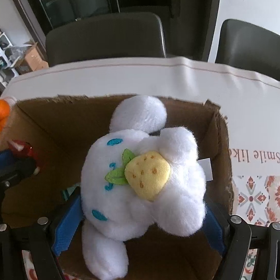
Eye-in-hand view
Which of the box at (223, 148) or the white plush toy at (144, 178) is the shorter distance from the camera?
white plush toy
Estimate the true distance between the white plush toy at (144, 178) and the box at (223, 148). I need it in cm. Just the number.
6.9
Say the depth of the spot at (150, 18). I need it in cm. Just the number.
30.9
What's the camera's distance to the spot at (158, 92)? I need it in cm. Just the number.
32.8
